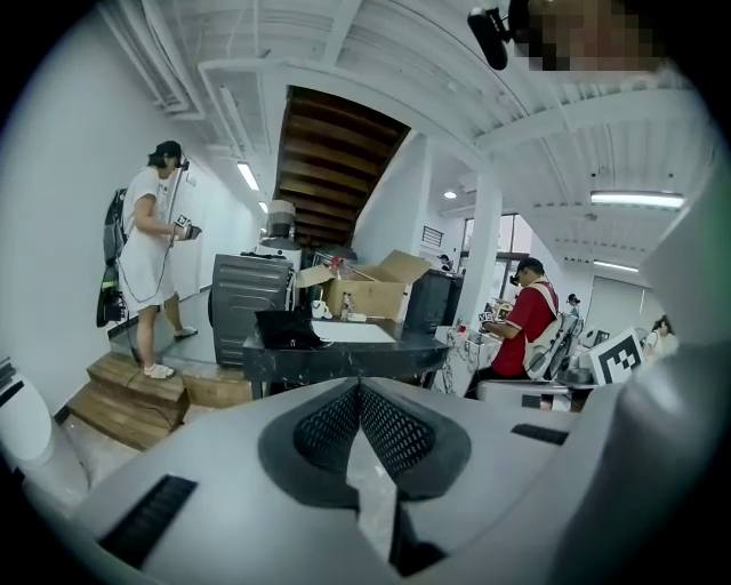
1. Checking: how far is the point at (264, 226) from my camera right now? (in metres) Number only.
5.52
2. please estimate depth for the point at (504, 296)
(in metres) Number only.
4.96
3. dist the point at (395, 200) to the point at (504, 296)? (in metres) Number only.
5.56
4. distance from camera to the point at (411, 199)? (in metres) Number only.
1.55
